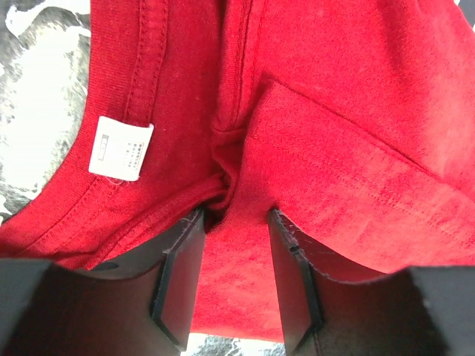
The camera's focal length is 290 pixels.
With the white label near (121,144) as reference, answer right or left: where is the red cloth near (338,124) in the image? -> Right
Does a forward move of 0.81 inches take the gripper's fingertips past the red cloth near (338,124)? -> No
